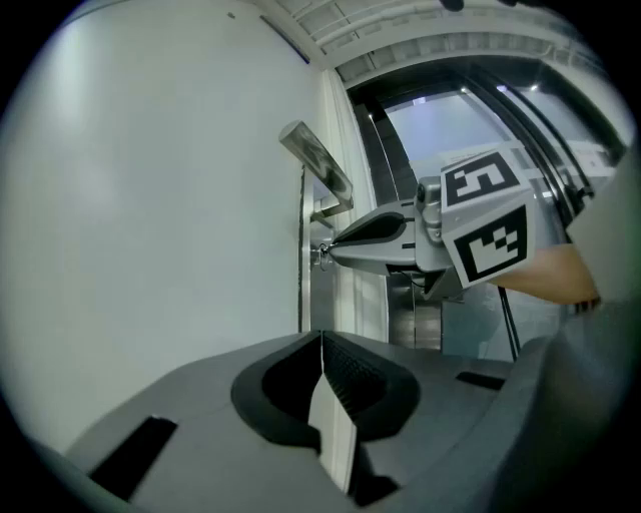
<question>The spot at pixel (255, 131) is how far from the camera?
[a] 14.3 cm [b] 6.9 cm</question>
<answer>a</answer>
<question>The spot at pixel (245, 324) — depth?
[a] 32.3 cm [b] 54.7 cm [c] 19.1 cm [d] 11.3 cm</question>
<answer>d</answer>
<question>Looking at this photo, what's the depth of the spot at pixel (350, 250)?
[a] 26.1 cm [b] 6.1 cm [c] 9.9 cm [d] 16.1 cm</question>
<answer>d</answer>
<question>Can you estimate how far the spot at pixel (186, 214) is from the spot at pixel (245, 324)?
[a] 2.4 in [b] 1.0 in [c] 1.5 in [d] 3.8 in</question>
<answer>d</answer>
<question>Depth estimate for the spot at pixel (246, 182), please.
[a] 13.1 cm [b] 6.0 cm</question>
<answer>a</answer>
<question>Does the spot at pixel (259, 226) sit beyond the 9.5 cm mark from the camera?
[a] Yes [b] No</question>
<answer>a</answer>
